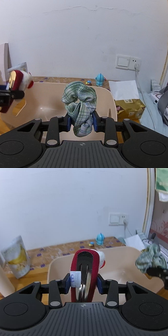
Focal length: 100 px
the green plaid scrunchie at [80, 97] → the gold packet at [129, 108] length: 0.25 m
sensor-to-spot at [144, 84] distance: 0.65 m
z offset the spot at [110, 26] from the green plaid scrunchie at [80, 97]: 0.37 m
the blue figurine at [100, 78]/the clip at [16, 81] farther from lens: the blue figurine
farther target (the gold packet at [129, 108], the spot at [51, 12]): the spot at [51, 12]
